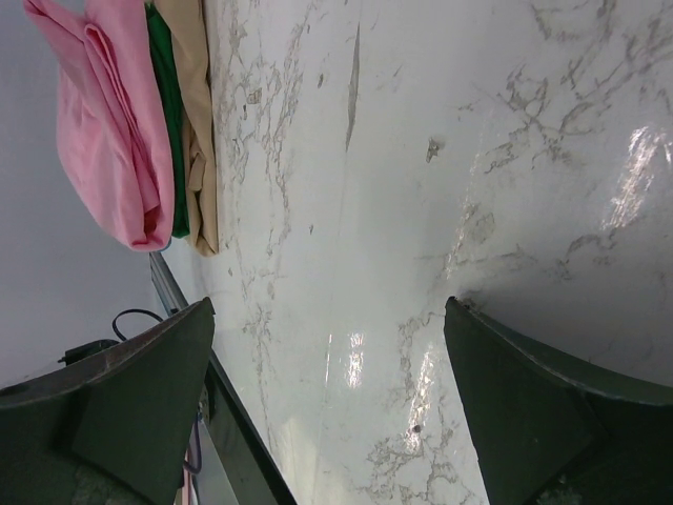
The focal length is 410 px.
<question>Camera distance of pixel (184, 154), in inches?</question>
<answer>around 14.5 in</answer>
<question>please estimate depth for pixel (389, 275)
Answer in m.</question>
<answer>around 0.182 m</answer>
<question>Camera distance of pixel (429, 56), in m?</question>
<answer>around 0.143 m</answer>
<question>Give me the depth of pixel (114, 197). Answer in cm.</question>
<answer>around 36.6 cm</answer>
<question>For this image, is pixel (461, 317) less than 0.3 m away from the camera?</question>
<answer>yes</answer>
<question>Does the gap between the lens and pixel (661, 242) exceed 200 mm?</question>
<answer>no</answer>
